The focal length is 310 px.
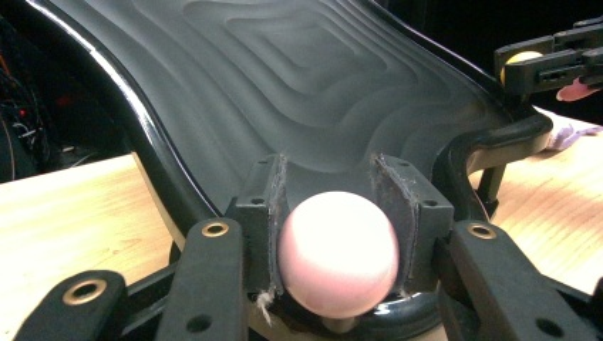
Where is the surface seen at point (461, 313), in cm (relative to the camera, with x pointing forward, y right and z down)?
(6.5, 3.4, 3.0)

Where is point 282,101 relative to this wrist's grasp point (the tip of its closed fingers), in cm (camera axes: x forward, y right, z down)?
(5.8, -2.0, -4.6)

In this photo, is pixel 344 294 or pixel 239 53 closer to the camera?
pixel 344 294

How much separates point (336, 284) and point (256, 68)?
0.142m

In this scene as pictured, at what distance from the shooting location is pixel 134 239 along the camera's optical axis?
0.278 meters

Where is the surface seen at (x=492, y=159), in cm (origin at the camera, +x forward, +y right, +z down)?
(18.5, 11.5, -0.7)

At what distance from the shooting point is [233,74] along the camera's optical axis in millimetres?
170

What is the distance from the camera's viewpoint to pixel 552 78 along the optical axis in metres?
0.214

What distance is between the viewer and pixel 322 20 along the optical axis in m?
0.240

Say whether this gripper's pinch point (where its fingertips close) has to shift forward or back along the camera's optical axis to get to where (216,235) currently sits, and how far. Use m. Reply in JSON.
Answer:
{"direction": "back", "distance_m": 0.043}

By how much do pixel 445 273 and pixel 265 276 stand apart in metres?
0.044

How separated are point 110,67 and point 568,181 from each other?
43.4 cm

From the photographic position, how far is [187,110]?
5.16 inches

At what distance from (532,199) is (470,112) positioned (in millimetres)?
160

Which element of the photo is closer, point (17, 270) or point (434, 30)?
point (17, 270)

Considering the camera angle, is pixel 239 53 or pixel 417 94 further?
pixel 417 94

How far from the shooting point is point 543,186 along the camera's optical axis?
33.2cm

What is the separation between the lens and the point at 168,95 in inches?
5.13

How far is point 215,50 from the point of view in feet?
0.573

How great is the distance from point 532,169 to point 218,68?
37.8 cm

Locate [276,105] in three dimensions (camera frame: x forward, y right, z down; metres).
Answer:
(0.168, -0.014, -0.035)

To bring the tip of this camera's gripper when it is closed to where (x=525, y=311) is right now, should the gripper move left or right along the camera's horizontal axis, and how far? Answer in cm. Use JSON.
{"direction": "right", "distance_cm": 2.6}

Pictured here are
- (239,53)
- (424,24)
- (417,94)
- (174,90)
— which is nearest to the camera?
(174,90)

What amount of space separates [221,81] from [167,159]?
7.8cm

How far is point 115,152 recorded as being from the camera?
5.057 feet

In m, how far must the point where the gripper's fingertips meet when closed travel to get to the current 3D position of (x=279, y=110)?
0.070

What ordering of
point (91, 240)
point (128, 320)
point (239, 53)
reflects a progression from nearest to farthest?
point (128, 320) → point (239, 53) → point (91, 240)
